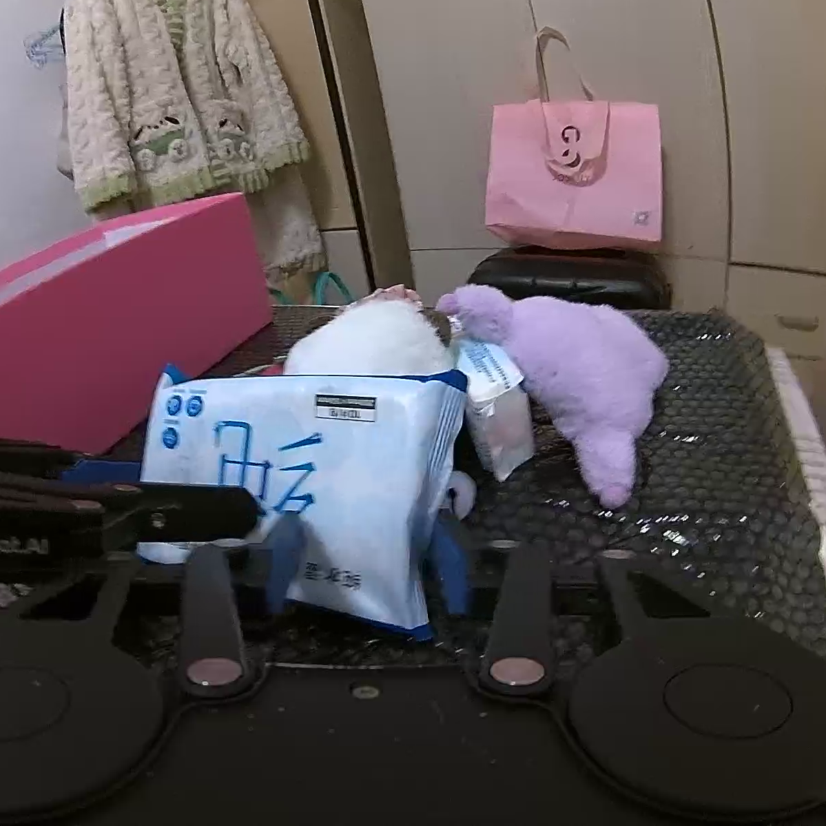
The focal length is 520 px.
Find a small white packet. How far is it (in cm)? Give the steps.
Position in the image: (500, 423)
Edge pixels: (485, 343), (508, 475)
Span in the image = sqrt((508 - 485)**2 + (475 - 343)**2) = 134 px
Actual span ~ 5.4 cm
Depth = focal length * actual span / span in the image = 520 * 5.4 / 134 = 21.0 cm
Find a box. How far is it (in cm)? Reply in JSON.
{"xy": [56, 348], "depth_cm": 24.3}
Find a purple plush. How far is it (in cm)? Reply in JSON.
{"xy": [587, 361], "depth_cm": 18.8}
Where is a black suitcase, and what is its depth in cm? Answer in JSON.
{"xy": [626, 280], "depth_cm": 73.3}
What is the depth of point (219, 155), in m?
1.003
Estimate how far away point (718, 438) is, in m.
0.195
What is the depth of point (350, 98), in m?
1.108
